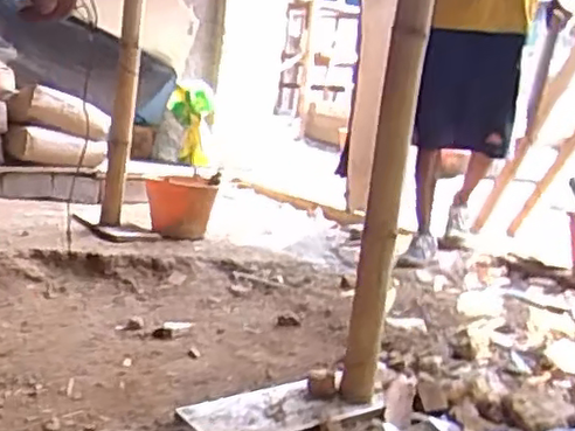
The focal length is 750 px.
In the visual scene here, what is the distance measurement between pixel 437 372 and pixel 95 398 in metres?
0.741

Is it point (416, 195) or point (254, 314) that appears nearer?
point (254, 314)

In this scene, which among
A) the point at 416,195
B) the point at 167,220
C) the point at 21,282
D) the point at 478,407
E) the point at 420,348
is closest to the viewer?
the point at 478,407

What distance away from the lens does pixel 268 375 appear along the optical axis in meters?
1.641

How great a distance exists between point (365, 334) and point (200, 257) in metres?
0.960

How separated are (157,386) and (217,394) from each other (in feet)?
0.414

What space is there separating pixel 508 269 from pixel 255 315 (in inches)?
46.11

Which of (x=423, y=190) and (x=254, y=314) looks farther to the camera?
(x=423, y=190)

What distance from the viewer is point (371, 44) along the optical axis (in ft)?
7.166

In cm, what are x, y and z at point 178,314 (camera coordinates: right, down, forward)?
(-29.1, 26.5, 198.5)

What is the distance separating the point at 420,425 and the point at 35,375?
2.508 feet

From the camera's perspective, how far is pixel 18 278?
1965 millimetres

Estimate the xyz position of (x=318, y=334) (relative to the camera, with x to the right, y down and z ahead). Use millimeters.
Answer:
(80, 308, 1926)

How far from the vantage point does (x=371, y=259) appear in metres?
1.501

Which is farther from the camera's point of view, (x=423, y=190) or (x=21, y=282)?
(x=423, y=190)

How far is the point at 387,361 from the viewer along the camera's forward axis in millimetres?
1705

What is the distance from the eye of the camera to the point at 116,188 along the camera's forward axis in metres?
2.432

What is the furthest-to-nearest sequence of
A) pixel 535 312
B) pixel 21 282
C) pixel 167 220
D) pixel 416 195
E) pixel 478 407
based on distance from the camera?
pixel 416 195, pixel 167 220, pixel 535 312, pixel 21 282, pixel 478 407

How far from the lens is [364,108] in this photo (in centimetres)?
220.5

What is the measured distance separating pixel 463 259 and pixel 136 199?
49.30 inches

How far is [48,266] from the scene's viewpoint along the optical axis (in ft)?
6.604

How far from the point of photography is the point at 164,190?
8.500 feet

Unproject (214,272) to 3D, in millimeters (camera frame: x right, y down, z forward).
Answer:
(-224, 175, 2283)
